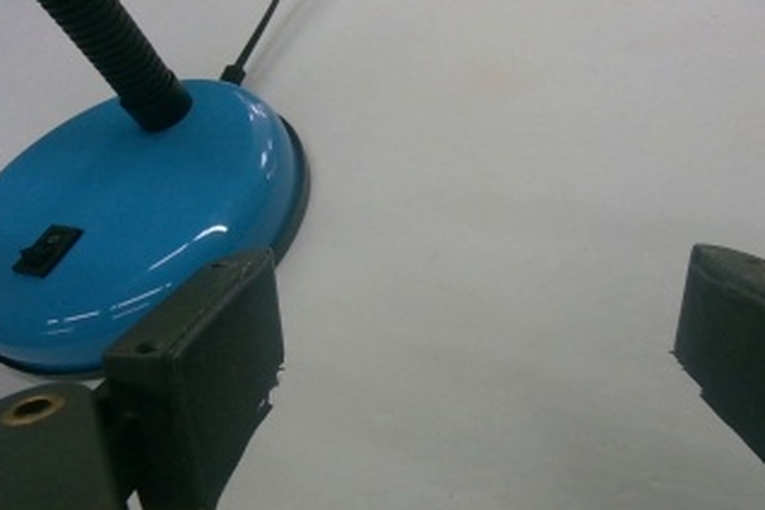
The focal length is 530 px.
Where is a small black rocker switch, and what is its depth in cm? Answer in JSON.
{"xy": [46, 251], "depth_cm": 17.9}
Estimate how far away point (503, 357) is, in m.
0.15
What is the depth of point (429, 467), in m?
0.14
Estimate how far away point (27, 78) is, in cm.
32.2
